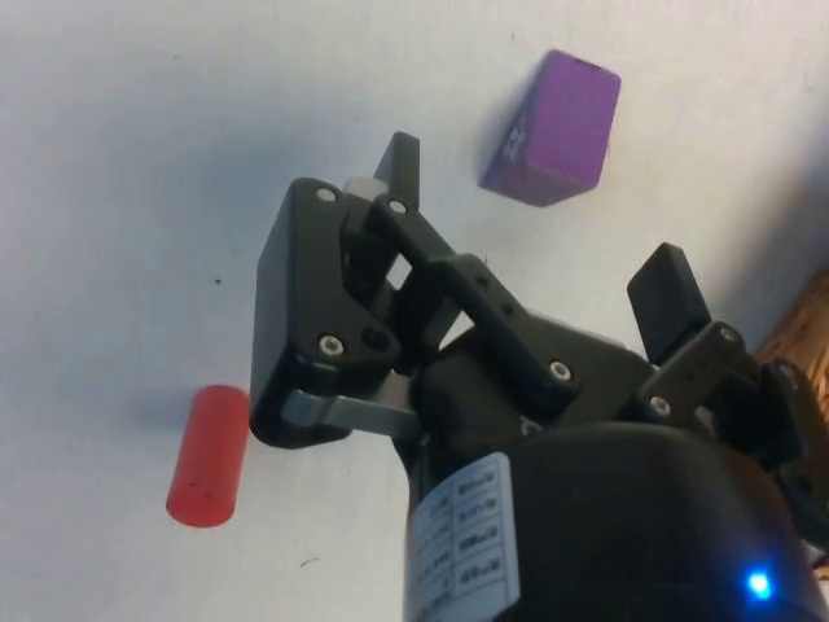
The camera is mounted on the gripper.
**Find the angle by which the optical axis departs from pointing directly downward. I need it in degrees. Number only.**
41

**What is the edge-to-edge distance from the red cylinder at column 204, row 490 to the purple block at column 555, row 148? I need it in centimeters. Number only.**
16

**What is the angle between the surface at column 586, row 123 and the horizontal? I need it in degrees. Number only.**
44

